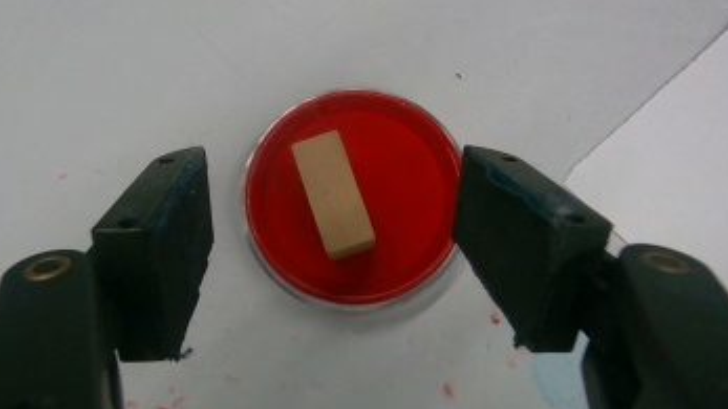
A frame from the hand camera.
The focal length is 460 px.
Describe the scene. A pale wooden block lies in a round, shallow red dish on a white surface. Two dark gripper jaws are open on either side of the dish. Small red specks are scattered on the surface nearby.
How much length does the small tan wooden block @ x=334, y=196 have? 1.5 in
How far into the scene is the small tan wooden block @ x=334, y=196, counting from the camera? 5.3 in
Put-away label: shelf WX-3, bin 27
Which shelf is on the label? WX-3
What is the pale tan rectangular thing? A wooden block
how wide the small tan wooden block @ x=334, y=196 is? 0.6 in
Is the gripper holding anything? No, its jaws are open and nothing is gripped between them.
